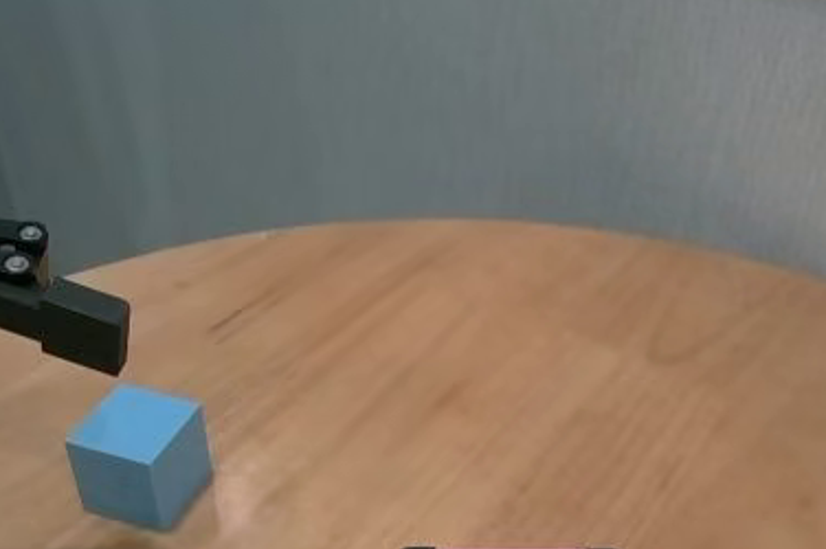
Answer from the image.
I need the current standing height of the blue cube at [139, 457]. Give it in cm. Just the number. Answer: 3.2
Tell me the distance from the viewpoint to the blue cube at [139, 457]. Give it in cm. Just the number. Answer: 25.4
